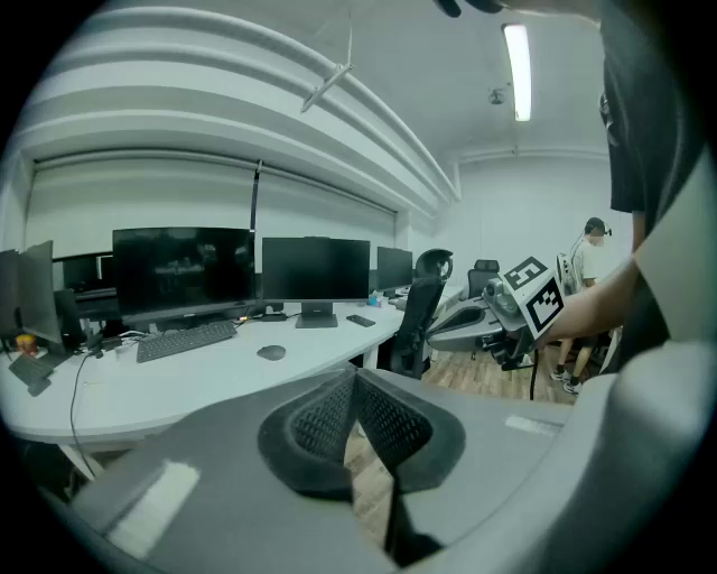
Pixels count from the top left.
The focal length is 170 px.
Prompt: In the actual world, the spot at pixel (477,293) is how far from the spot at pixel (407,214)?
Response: ~1.46 meters

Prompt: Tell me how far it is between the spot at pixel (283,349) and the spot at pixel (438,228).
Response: ~2.99 meters

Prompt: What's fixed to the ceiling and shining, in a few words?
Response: A long, bright light fixture

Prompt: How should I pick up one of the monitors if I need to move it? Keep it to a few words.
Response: Unplug it, then use both hands

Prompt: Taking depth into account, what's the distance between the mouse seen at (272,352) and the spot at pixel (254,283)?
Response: ~0.37 meters

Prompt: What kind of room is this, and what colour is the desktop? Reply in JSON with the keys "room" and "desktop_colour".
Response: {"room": "office", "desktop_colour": "white"}

